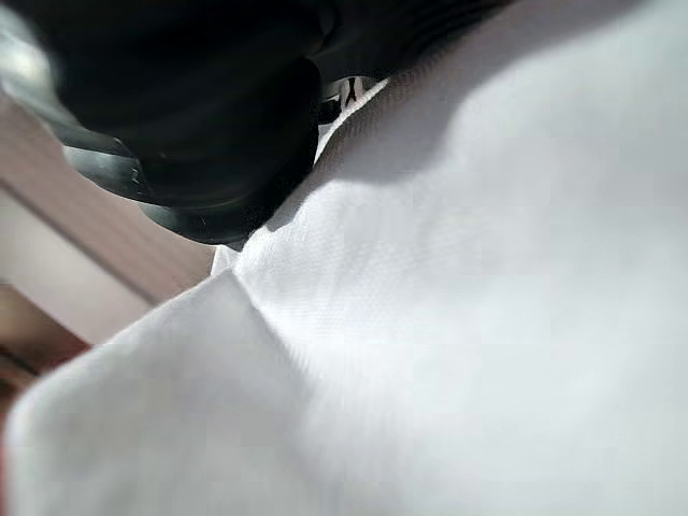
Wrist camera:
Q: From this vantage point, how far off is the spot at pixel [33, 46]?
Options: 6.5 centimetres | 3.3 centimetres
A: 3.3 centimetres
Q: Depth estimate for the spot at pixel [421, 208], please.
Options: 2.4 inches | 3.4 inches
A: 2.4 inches
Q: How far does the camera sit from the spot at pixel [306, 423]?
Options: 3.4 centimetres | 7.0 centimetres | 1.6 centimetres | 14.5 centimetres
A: 7.0 centimetres
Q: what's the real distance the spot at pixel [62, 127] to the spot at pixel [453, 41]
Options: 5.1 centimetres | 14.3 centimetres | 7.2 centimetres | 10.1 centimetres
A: 7.2 centimetres
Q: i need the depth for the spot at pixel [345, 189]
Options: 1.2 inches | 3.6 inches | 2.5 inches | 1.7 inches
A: 2.5 inches
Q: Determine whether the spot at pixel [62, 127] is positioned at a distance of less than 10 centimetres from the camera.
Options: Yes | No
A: Yes
